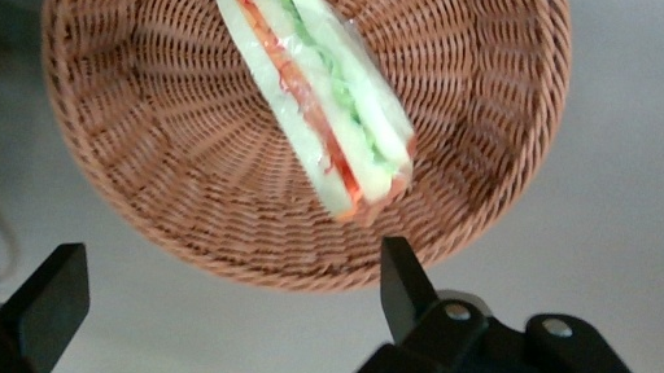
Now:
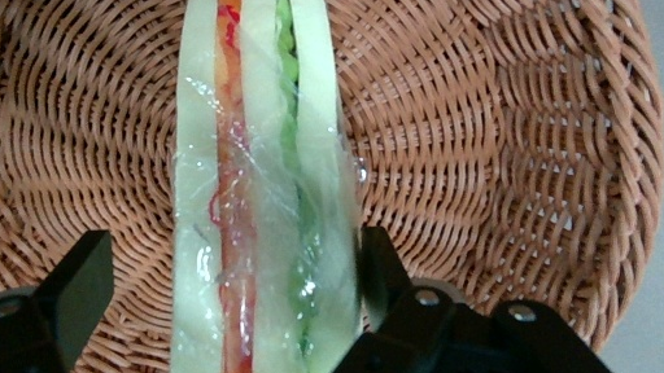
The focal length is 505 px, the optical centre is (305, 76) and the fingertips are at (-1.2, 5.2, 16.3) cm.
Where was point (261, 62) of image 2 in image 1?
[268, 2]
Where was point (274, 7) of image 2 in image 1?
out of view
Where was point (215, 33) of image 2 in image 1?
[237, 1]
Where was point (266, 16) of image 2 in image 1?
out of view
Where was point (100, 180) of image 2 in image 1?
[209, 100]
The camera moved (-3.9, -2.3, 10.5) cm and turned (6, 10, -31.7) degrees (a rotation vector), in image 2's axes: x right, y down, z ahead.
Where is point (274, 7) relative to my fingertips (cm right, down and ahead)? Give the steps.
Match in image 1: out of view, so can't triangulate
Estimated depth ≈ 16.8 cm
Right of the camera = (x - centre x) · depth / focal length = (274 - 305) · 16.8 / 505 = -1.0 cm
Down from the camera = (y - centre y) · depth / focal length = (7 - 76) · 16.8 / 505 = -2.3 cm
From the fingertips = (right, down, depth) - fingertips = (-1.0, -2.3, 16.8) - (-1.2, 5.2, 16.3) = (0.2, -7.5, 0.5) cm
Between the fingers? no
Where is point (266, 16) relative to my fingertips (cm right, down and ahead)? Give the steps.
Match in image 1: out of view, so can't triangulate
Estimated depth ≈ 16.5 cm
Right of the camera = (x - centre x) · depth / focal length = (266 - 305) · 16.5 / 505 = -1.3 cm
Down from the camera = (y - centre y) · depth / focal length = (16 - 76) · 16.5 / 505 = -2.0 cm
From the fingertips = (right, down, depth) - fingertips = (-1.3, -2.0, 16.5) - (-1.2, 5.2, 16.3) = (-0.1, -7.2, 0.2) cm
Between the fingers? no
